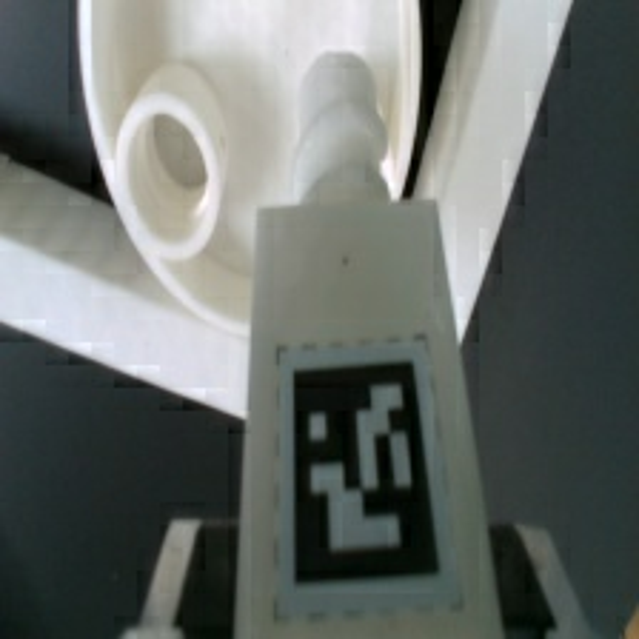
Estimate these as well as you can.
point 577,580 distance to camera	0.25m
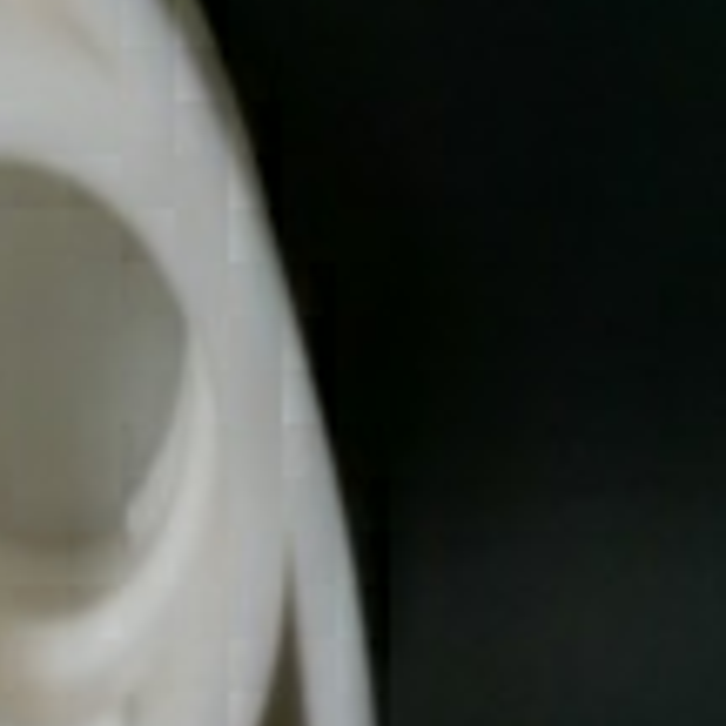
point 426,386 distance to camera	0.10m
